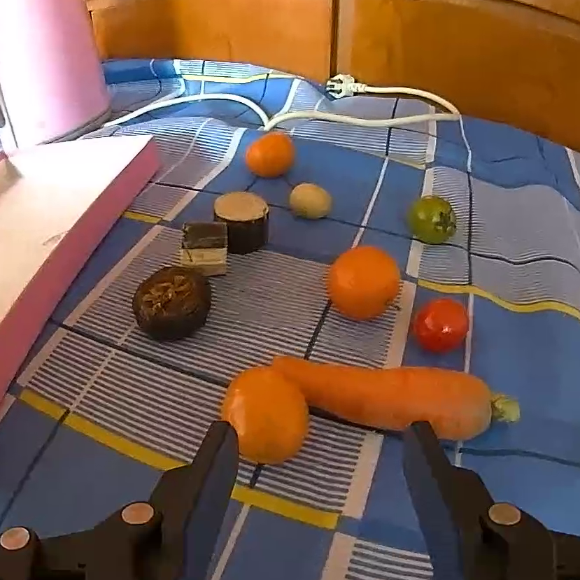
Input: To keep the carrot in view, which half of the photo should you cover, the right or left?
Options: left | right
Output: left
Input: Exchanging the dark round fruit at pixel (172, 303) with the green tomato at pixel (432, 220), does the dark round fruit at pixel (172, 303) travel toward the image's right or left side?
Options: right | left
Output: right
Input: If things can only be pushed rightward in the camera's view, which of the dark round fruit at pixel (172, 303) or the small brownish fruit at pixel (310, 200) should be pushed to widen the gap between them?
Options: the small brownish fruit | the dark round fruit
Output: the small brownish fruit
Input: Trimming the picture strip by strip from its bottom, does the red tomato at pixel (439, 324) survive longer than the small brownish fruit at pixel (310, 200)?
Options: yes | no
Output: no
Input: A laser rangefinder at the camera fires one pulse that strikes both the carrot and the small brownish fruit at pixel (310, 200). Does the reflection off the carrot come back earlier?
Options: yes | no
Output: yes
Input: In 'from the camera, the small brownish fruit at pixel (310, 200) is on the ___ of the red tomato at pixel (439, 324)', which option is incorrect, right or left?
Options: right | left
Output: right
